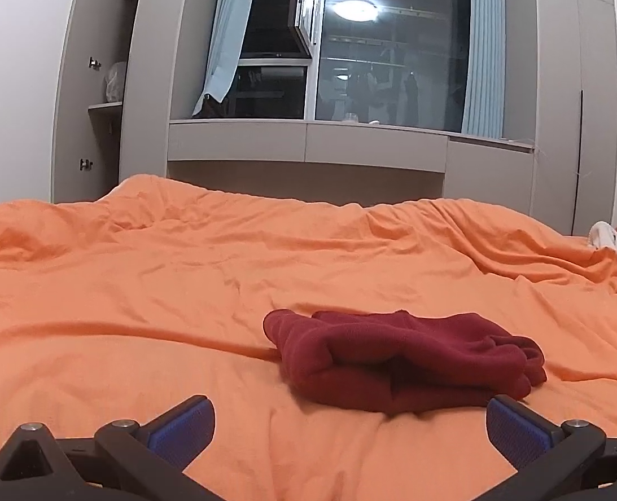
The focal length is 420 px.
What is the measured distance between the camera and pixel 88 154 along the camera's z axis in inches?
80.96

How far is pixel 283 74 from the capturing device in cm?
259.2

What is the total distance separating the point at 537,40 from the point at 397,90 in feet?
3.490

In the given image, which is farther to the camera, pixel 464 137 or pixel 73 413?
pixel 464 137

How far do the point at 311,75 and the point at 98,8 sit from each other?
54.41 inches

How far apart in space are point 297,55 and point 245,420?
2.646m

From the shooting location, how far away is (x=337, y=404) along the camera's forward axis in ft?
0.862

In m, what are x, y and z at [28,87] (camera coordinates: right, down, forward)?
(-1.281, -0.771, 1.500)

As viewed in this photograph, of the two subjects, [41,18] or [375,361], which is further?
[41,18]

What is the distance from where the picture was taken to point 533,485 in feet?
0.200

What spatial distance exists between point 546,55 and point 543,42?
7.9 cm

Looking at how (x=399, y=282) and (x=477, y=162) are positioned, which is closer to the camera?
(x=399, y=282)

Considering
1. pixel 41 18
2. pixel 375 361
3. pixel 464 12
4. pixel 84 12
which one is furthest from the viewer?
pixel 464 12

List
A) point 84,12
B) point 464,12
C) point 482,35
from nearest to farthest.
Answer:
point 84,12
point 482,35
point 464,12

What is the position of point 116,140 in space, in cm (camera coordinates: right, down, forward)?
(-116.9, -68.7, 231.7)

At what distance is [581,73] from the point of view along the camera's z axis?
5.770 ft

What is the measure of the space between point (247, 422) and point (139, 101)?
2.087 meters

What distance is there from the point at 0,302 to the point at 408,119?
2.672 meters

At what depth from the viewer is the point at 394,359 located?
0.281m

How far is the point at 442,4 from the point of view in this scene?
250.8 cm

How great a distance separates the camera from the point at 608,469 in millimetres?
70

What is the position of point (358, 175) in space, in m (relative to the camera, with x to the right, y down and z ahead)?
(0.242, -0.373, 2.050)

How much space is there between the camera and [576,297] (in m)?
0.664
